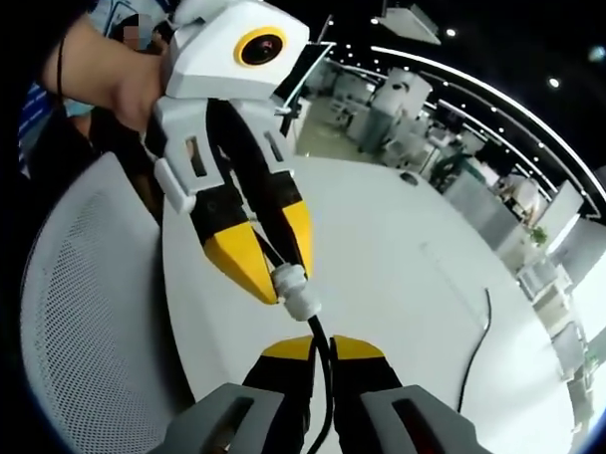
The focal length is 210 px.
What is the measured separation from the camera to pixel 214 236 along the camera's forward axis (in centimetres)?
9.0

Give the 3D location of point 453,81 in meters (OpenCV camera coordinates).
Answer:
(3.204, -3.285, 2.880)

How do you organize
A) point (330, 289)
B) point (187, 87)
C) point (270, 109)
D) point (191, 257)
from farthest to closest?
point (330, 289) > point (191, 257) > point (270, 109) > point (187, 87)

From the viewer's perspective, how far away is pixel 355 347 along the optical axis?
8.4cm

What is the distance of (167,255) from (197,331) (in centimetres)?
13.1

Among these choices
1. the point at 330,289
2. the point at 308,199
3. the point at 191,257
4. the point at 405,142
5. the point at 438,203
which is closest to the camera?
the point at 191,257

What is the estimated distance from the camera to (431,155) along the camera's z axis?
2906 mm

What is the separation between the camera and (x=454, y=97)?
3.30 m

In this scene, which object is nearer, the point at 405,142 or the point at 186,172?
the point at 186,172

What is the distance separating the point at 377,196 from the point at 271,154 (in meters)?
0.58

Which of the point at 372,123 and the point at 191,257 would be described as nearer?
the point at 191,257

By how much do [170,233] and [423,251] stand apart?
581 millimetres

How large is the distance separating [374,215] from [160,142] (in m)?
0.53

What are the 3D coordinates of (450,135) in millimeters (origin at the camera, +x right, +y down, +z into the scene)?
(2473, -1599, 2707)

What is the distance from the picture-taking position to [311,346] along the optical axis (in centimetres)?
8.9

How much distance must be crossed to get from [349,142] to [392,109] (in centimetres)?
108.3

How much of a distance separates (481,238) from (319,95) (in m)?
5.32

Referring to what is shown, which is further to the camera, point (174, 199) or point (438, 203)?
point (438, 203)

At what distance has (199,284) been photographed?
26.5cm

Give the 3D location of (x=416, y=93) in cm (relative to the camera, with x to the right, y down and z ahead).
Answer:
(234.9, -290.9, 334.8)

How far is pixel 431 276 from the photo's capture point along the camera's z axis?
0.43m

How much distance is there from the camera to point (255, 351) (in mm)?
222

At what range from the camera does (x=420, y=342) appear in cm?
28.4
